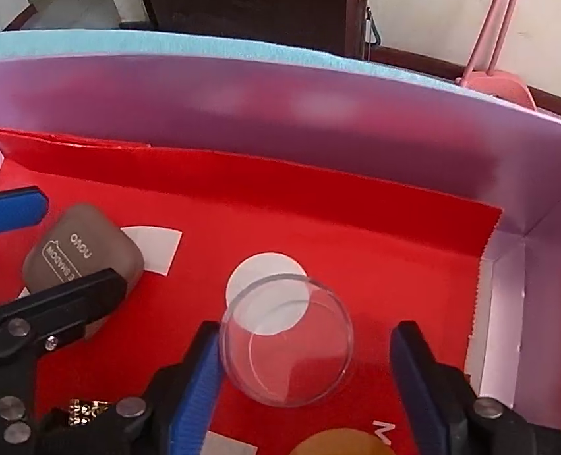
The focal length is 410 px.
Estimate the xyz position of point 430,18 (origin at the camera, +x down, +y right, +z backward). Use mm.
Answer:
(-585, 408, -957)

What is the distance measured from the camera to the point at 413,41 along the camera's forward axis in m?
1.058

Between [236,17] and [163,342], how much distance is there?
1014 mm

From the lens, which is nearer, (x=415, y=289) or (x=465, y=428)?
(x=465, y=428)

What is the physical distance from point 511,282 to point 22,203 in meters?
0.195

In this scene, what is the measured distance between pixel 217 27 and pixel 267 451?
44.87 inches

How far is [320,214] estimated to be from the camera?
0.487ft

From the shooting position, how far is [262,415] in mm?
127

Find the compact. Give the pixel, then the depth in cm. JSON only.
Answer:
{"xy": [82, 259], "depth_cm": 14.0}

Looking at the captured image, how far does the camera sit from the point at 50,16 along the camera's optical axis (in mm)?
1779

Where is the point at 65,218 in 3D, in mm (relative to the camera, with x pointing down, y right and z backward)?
(-3, -88, -148)

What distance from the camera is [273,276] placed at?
14.7 centimetres

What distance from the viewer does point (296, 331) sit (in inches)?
5.41

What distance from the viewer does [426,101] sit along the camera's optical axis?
0.339ft

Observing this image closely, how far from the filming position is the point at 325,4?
75.4cm

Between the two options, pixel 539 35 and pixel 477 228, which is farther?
pixel 539 35

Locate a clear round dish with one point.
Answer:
(287, 338)

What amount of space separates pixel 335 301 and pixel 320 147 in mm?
54

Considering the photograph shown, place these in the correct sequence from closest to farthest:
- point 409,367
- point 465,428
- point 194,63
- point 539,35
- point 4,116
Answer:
point 465,428
point 409,367
point 194,63
point 4,116
point 539,35
